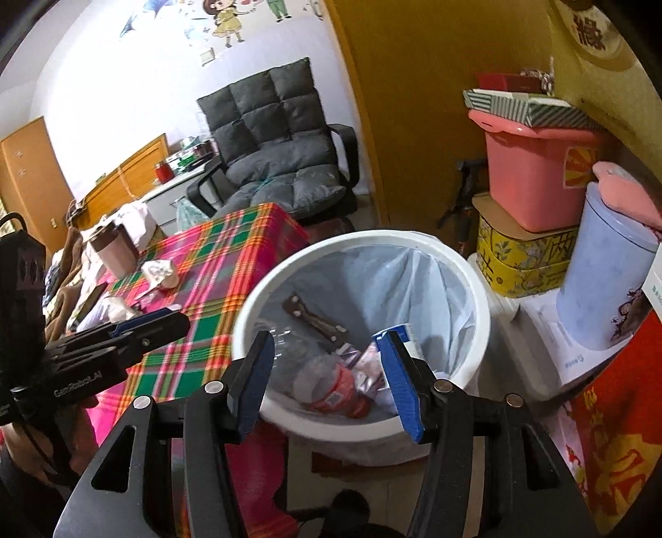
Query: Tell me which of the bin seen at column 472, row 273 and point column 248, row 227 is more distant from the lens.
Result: point column 248, row 227
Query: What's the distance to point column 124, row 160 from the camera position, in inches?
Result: 48.3 inches from the camera.
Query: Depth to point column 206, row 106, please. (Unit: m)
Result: Depth: 0.681 meters.
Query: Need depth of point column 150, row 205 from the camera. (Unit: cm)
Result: Somewhere near 95.2 centimeters.
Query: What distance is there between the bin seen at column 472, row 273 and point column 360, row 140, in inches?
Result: Approximately 22.9 inches.
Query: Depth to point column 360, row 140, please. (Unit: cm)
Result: Roughly 64.9 centimeters.
